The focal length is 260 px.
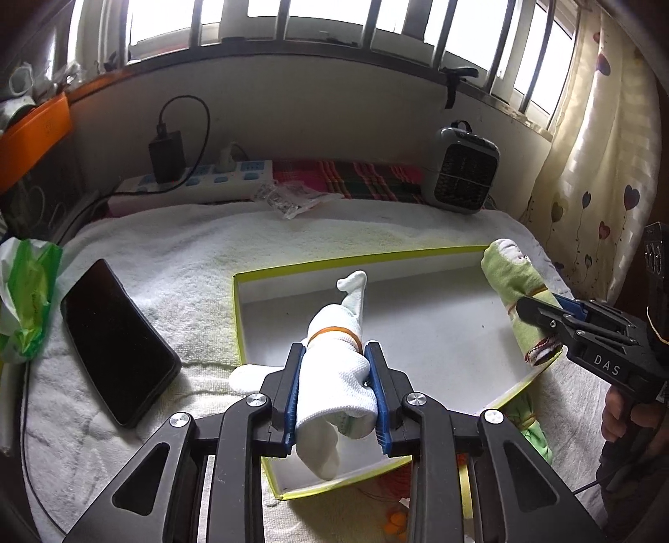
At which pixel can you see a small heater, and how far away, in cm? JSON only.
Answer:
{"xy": [464, 176], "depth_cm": 32.7}

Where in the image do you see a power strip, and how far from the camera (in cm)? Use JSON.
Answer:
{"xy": [201, 180], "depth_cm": 29.5}

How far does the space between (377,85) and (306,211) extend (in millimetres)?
280

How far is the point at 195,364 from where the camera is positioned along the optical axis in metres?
0.16

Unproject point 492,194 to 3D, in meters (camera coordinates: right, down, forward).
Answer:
(0.412, -0.234, 0.548)

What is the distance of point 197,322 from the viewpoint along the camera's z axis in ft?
0.59

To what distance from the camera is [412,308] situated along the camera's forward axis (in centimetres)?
22.1

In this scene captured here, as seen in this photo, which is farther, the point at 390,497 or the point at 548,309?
the point at 548,309

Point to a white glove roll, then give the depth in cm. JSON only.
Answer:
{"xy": [335, 376], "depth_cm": 9.2}

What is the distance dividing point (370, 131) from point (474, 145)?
19.3cm

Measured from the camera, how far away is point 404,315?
0.21 metres

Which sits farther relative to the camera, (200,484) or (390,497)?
(390,497)

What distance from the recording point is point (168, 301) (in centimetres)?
18.2

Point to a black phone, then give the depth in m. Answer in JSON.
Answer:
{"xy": [117, 343], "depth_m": 0.144}

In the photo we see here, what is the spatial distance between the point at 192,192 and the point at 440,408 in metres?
0.34

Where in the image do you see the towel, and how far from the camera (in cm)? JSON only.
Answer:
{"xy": [510, 276], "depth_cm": 17.7}

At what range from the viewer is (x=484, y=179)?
1.066ft

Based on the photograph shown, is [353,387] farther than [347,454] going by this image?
No

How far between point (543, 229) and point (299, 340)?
67.6 centimetres

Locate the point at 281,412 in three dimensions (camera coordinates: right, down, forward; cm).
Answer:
(-1.6, 4.0, 7.3)

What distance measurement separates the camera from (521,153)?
0.46 meters

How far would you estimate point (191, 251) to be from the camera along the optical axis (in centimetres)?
22.4

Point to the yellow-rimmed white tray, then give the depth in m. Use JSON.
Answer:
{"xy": [418, 326], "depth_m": 0.209}
